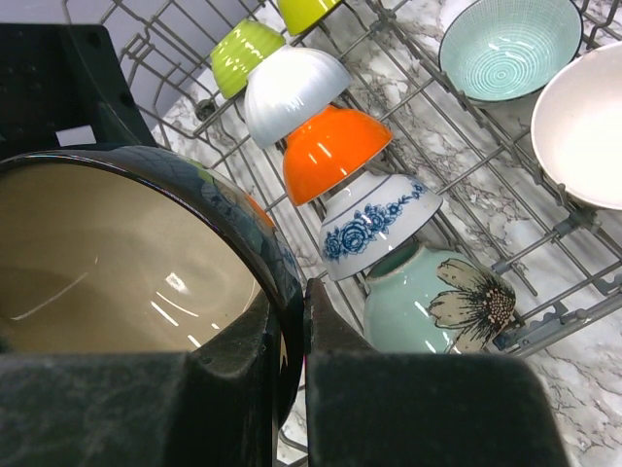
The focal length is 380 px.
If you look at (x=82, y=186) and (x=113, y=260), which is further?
(x=113, y=260)

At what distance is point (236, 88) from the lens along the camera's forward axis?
1.456ft

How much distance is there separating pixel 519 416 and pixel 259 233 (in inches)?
3.52

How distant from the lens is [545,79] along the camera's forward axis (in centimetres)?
31.3

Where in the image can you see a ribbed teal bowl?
[504,44]

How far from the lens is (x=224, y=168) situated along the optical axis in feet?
1.807

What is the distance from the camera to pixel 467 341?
0.236 meters

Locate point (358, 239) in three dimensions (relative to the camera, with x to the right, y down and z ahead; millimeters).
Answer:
(33, 3, 289)

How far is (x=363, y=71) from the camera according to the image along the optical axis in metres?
0.481

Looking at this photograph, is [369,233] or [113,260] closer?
[113,260]

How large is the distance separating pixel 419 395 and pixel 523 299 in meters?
0.363

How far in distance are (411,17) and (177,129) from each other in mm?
365

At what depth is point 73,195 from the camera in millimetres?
127

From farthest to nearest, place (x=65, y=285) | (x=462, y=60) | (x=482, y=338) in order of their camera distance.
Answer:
(x=462, y=60) → (x=482, y=338) → (x=65, y=285)

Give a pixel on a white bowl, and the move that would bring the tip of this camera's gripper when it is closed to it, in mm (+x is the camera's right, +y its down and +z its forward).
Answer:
(583, 126), offset (199, -98, 120)

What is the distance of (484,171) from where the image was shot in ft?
1.266

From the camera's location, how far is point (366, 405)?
3.1 cm

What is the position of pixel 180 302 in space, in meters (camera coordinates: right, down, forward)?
(-0.055, 0.027, 0.158)

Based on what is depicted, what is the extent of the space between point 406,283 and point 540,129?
0.146m
